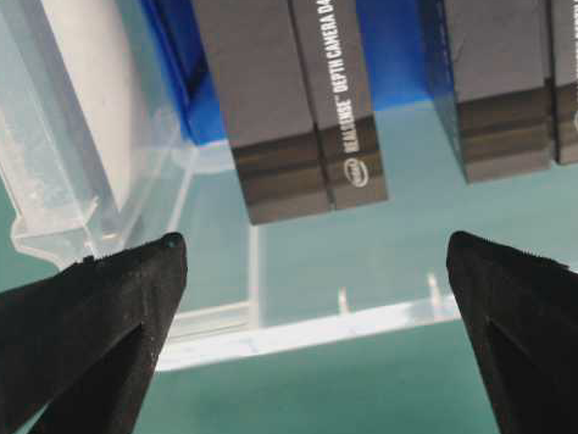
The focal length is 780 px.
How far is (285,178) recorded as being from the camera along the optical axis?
276mm

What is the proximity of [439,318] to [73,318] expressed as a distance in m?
0.16

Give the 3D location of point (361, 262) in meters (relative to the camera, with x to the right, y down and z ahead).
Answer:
(0.025, 0.016, 0.268)

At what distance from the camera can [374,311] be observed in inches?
9.74

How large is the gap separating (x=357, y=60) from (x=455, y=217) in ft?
0.23

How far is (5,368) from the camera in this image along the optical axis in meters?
0.09

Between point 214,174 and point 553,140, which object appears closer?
point 553,140

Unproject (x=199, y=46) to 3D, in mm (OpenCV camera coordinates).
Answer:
(-40, -76, 347)

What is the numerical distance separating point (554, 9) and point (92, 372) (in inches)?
7.30

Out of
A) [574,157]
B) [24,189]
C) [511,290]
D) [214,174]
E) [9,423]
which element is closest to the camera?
[9,423]

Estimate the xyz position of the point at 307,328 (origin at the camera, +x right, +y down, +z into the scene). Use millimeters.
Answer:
(6, 36, 250)

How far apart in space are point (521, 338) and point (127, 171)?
18.1 cm

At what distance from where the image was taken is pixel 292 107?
0.26 meters

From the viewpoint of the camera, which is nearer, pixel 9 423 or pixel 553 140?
pixel 9 423

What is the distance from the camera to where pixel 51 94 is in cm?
22.2

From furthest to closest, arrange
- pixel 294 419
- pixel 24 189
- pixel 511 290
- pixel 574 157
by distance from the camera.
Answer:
1. pixel 294 419
2. pixel 574 157
3. pixel 24 189
4. pixel 511 290

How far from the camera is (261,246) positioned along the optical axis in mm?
288

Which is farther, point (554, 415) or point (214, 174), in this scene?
point (214, 174)

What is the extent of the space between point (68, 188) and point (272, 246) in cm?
8.5

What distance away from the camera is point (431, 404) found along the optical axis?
47.8cm

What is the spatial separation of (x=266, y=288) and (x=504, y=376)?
0.462ft

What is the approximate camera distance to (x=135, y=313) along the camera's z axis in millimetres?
137

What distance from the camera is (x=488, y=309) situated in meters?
0.14
